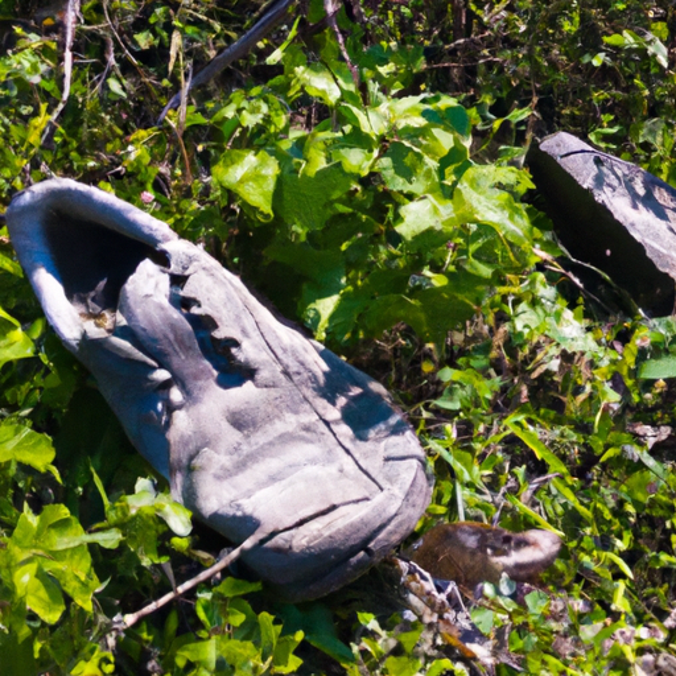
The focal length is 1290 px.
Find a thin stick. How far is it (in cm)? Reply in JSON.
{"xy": [194, 580], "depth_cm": 64.1}
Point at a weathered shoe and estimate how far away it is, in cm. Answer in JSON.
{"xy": [225, 390], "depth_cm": 70.2}
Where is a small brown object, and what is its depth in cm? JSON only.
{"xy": [483, 553], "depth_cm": 69.8}
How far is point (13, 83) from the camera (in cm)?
90.4
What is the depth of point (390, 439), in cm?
69.3
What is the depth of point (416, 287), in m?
0.758
